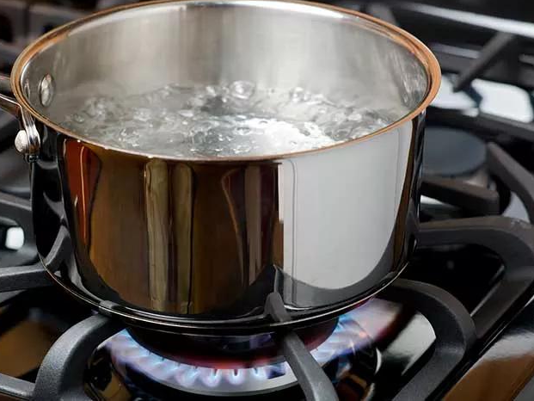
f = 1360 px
What's the depth of the gas burner at (241, 374) in this frame?
Answer:
66.7 cm.
real length of the gas burner at (241, 374)?
Answer:
13.0 cm.
What's the depth of the burner cap at (452, 152) in this frame?
Answer:
83.4 cm.
